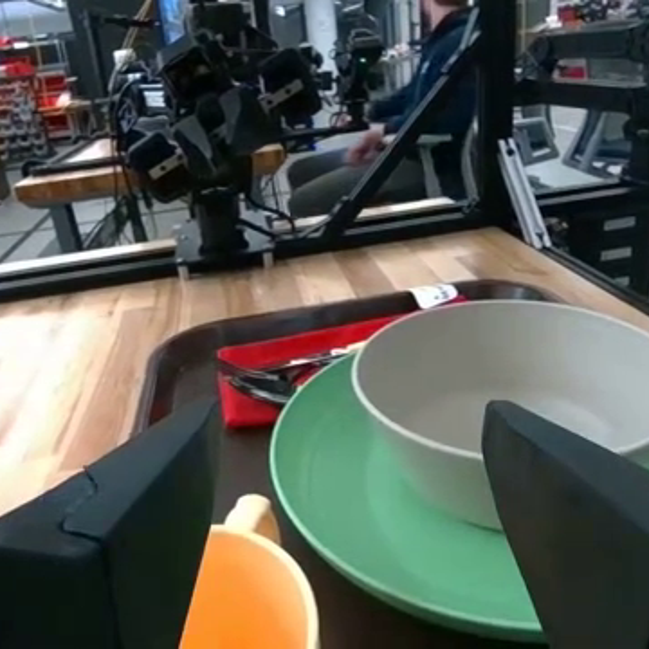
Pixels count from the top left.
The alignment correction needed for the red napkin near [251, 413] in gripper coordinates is 52 millimetres left and 143 millimetres down.
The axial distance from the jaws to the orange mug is 64 millimetres.
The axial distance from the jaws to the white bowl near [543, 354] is 252 millimetres.
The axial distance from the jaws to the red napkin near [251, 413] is 274 millimetres.
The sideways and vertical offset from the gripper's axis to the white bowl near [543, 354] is 140 millimetres right and 88 millimetres down.
